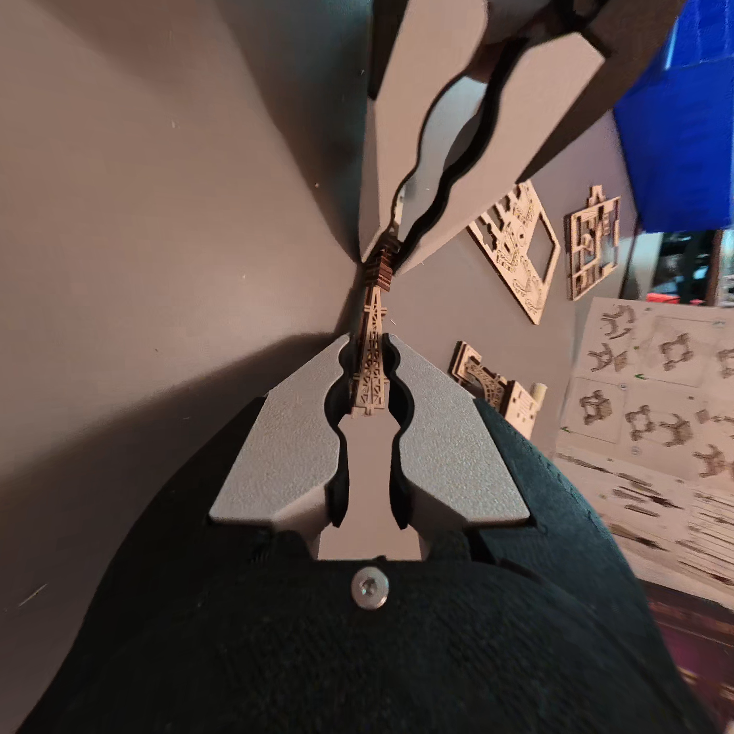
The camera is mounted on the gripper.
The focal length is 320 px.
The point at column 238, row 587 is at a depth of 50 mm.
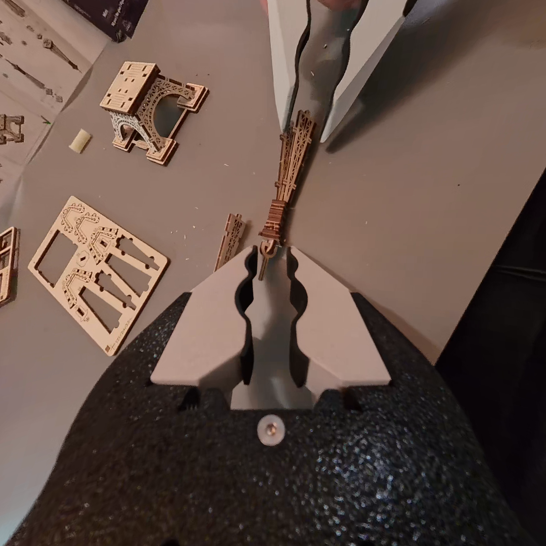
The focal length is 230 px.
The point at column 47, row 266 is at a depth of 238 mm.
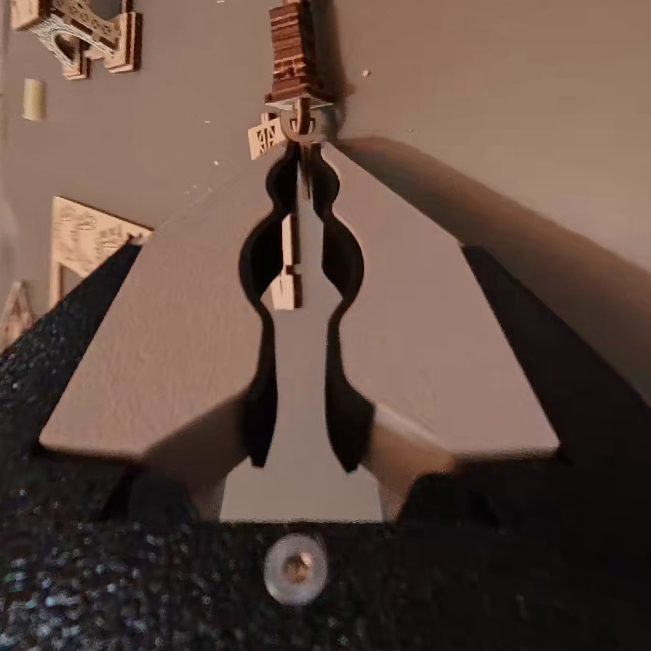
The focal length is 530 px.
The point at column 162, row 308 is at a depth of 84 mm.
